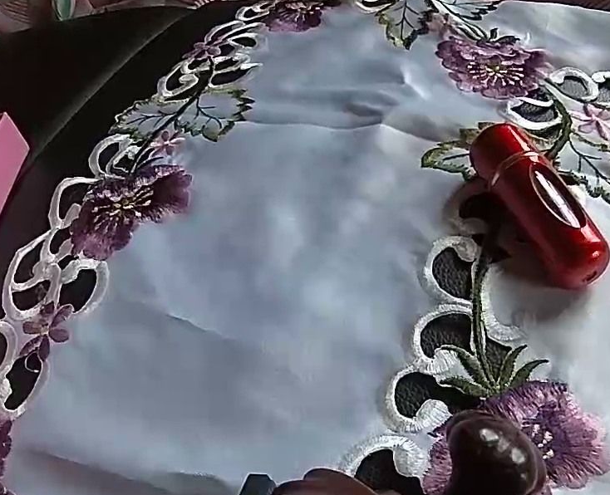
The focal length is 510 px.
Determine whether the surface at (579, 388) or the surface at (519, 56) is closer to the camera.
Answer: the surface at (579, 388)
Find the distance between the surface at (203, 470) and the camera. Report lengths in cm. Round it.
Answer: 14 cm
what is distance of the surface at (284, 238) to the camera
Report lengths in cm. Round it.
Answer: 20 cm
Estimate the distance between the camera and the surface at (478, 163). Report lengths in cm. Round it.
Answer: 19 cm
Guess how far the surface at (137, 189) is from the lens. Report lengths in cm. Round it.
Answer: 23 cm
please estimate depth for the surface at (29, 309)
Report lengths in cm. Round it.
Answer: 20 cm
